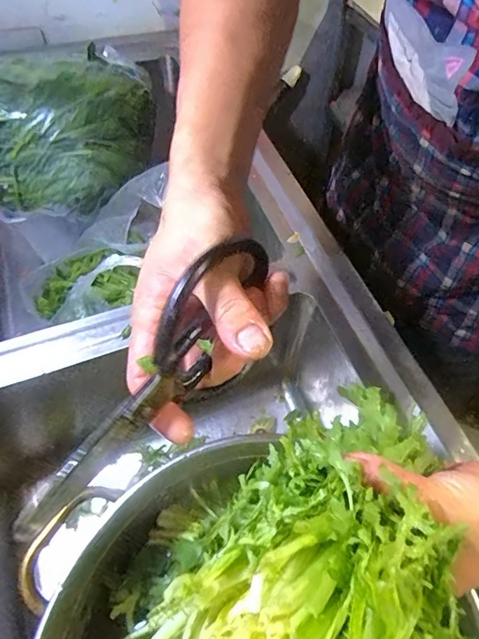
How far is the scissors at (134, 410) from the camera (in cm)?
28.5
